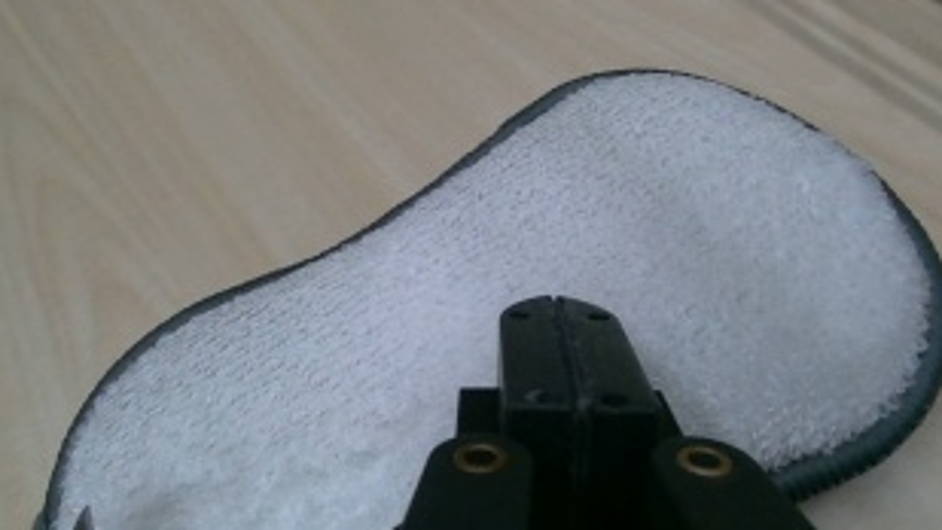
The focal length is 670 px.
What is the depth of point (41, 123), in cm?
18.9
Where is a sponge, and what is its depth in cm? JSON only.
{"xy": [656, 202], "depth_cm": 13.1}
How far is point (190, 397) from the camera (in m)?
0.116
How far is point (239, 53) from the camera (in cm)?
19.1
